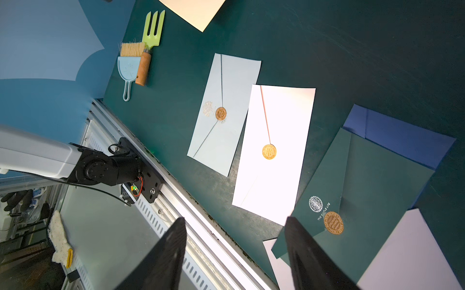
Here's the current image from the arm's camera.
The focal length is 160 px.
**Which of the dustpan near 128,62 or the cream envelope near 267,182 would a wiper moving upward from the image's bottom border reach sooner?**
the cream envelope

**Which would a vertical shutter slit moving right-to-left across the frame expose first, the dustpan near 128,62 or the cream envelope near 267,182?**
the cream envelope

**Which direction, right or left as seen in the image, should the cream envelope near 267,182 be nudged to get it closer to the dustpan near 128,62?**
left

